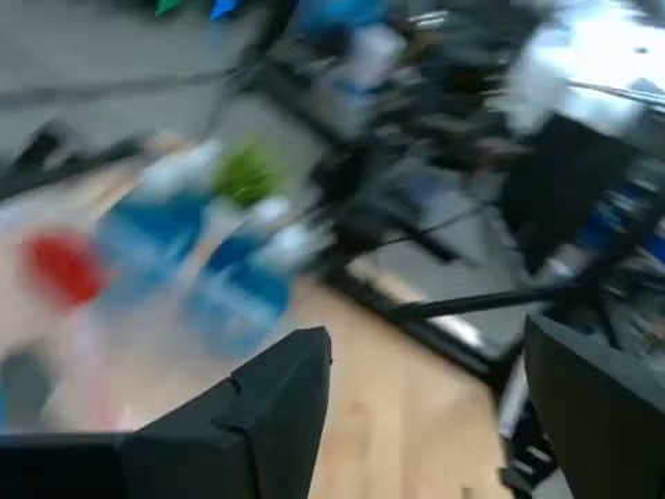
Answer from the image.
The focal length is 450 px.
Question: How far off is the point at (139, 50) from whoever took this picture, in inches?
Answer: 133.2 inches.

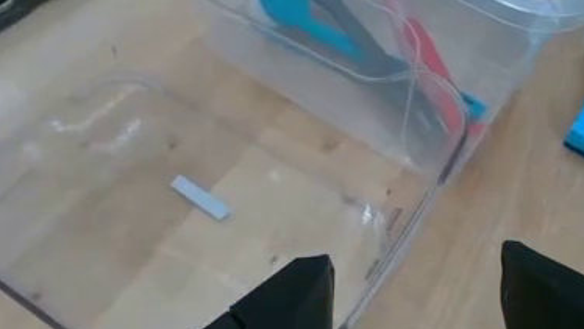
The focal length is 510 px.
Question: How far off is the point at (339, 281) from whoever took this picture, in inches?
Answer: 10.7 inches.

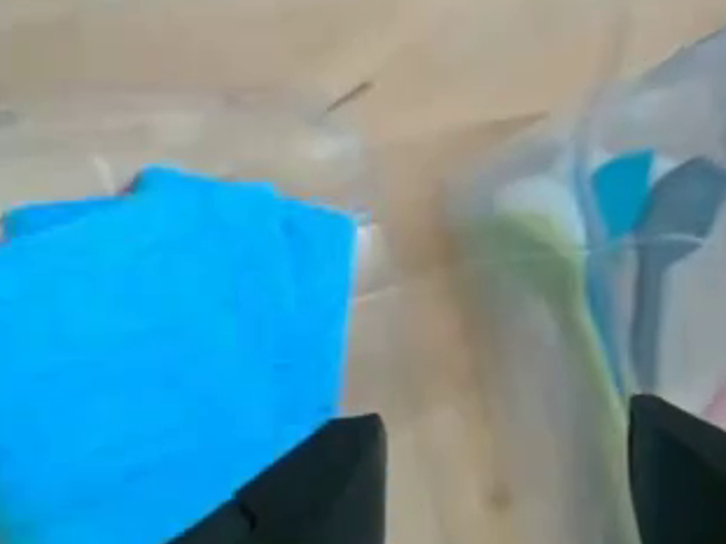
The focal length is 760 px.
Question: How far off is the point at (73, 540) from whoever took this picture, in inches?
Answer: 6.8 inches.

